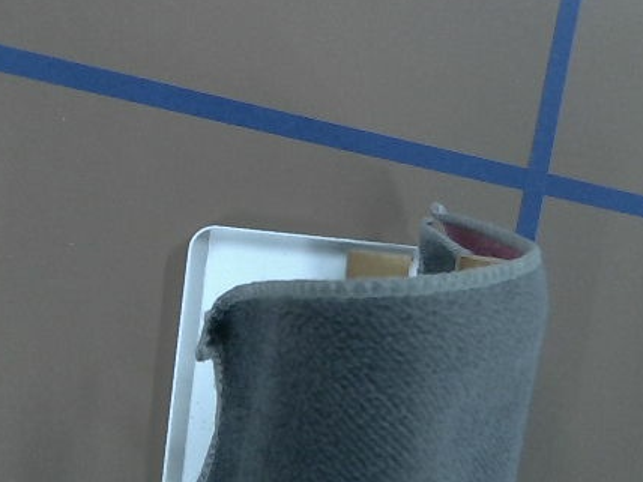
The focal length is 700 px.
The distance between the lens and the surface at (540, 400) is 12.5 in.
From where the picture was taken, the surface at (604, 272) is about 12.7 in away.
Given the surface at (316, 47) and the surface at (307, 481), the farther one from the lens is the surface at (316, 47).
The surface at (292, 192) sits 11.2 in from the camera.
